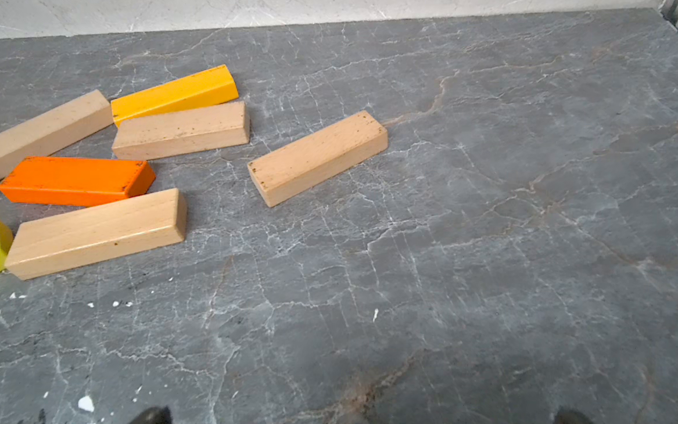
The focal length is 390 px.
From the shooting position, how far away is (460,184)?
23.8 centimetres

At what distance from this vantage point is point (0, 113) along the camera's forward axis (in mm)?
344

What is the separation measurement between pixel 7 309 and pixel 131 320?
0.071 metres

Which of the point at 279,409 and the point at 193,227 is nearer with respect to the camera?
the point at 279,409

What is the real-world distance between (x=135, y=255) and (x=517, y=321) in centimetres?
20.9

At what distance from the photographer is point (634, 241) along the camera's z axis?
0.198 meters

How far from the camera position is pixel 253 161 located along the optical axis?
0.273m

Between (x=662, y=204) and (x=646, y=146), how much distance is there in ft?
0.155

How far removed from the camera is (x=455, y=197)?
231 mm

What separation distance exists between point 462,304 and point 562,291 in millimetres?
51

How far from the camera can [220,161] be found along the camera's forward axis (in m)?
0.276

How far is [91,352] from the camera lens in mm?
199

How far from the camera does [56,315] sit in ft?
0.705

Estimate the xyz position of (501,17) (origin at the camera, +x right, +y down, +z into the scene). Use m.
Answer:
(0.157, -0.175, 0.362)

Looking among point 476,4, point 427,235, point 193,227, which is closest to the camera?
point 427,235

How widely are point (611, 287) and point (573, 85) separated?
167mm

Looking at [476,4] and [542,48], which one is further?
[476,4]

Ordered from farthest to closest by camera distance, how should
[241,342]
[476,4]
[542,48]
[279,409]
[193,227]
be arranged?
[476,4]
[542,48]
[193,227]
[241,342]
[279,409]

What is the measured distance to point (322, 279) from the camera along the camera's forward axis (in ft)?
0.682

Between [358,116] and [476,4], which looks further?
[476,4]

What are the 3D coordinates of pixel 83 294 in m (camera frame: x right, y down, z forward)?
(-0.136, 0.041, 0.221)

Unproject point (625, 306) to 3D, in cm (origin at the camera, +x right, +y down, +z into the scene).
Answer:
(13.7, 4.2, 17.8)

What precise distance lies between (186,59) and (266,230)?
0.220 meters
